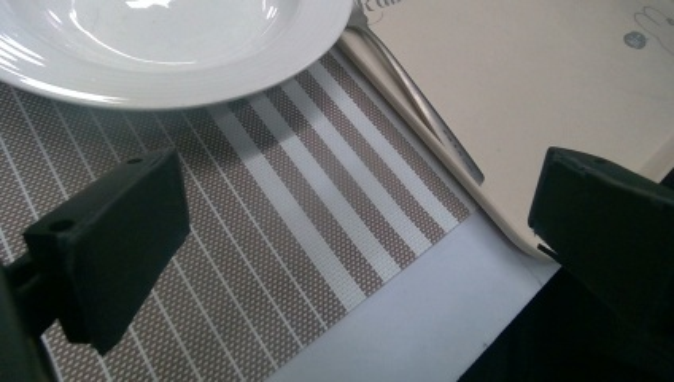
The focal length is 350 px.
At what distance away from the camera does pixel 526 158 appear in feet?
0.719

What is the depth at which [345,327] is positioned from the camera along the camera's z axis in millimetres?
152

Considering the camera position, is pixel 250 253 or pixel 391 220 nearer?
pixel 250 253

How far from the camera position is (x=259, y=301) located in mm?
149

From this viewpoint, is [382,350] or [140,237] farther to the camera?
[382,350]

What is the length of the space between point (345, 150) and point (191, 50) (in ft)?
0.347

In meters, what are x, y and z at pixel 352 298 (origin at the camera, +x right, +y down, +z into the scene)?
(0.007, 0.049, 0.158)

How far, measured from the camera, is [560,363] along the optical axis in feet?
0.546

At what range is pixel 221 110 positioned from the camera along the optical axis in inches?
7.45

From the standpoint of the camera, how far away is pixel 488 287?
176mm

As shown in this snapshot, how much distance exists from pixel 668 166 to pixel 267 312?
0.289 meters

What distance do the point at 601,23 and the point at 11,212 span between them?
17.23 inches

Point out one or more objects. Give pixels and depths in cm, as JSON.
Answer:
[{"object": "metal utensil", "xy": [422, 112], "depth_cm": 21.3}, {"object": "white plate", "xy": [158, 48], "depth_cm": 19.3}]

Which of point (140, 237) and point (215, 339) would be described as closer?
point (140, 237)

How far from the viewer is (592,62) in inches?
10.95

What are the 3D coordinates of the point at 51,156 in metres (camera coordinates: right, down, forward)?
(-0.132, -0.016, 0.158)

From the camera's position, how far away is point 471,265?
0.180 m

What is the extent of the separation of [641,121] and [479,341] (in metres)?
0.228
